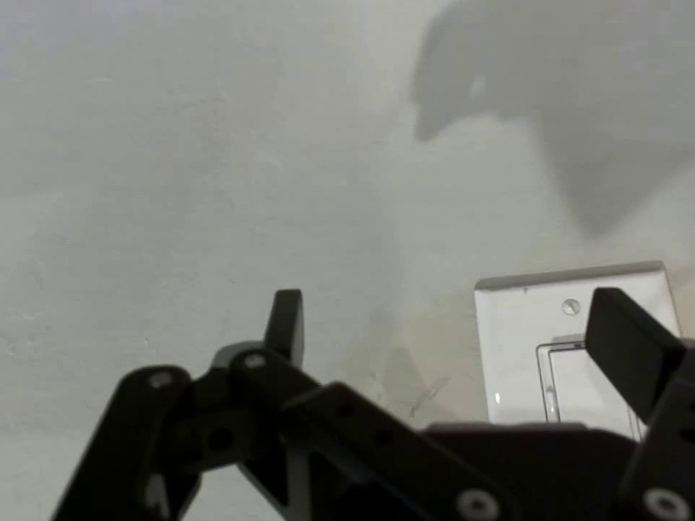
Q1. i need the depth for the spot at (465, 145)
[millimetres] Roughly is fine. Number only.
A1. 263

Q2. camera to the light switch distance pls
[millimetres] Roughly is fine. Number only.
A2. 228

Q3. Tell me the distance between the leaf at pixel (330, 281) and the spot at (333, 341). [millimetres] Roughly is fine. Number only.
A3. Leaf not visible

